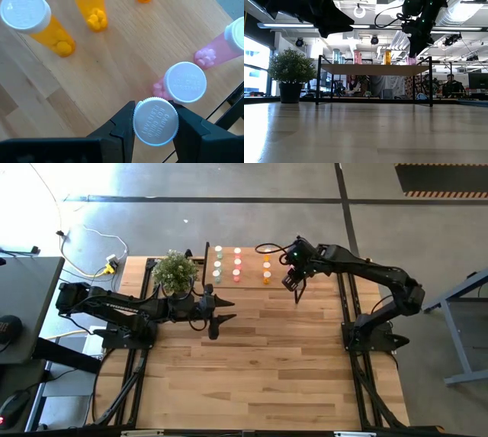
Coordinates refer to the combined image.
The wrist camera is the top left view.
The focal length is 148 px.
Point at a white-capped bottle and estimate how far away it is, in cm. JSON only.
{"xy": [155, 118], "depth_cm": 8.4}
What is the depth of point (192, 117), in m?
0.077
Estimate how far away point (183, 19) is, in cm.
16.5
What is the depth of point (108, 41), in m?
0.153
